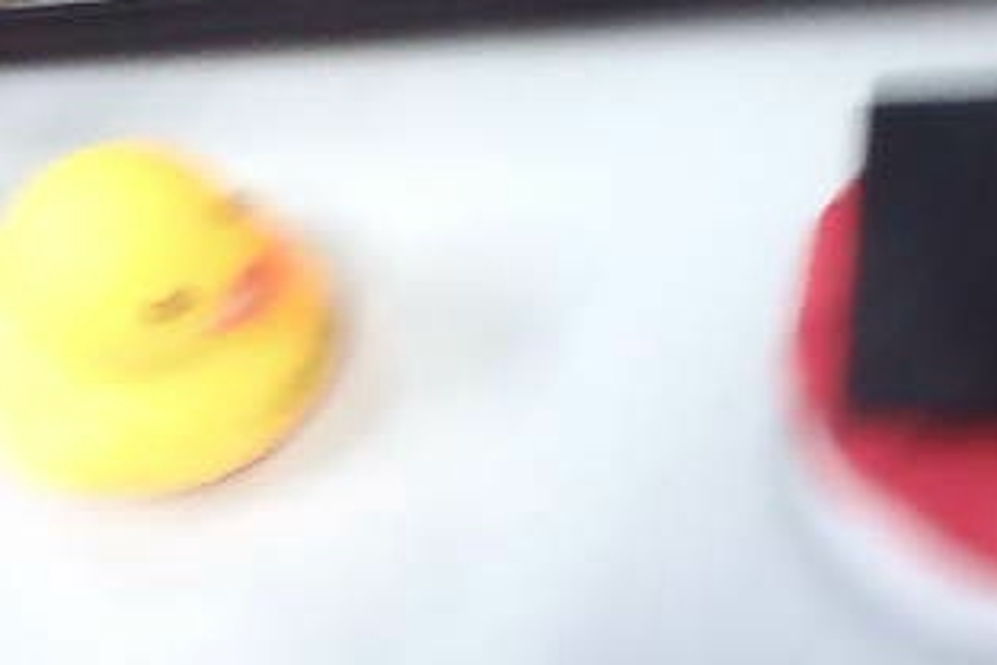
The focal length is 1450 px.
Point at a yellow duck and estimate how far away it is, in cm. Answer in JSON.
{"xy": [132, 324], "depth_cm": 17.4}
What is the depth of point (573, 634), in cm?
17.6
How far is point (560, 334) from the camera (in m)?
0.201
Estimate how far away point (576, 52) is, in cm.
23.0
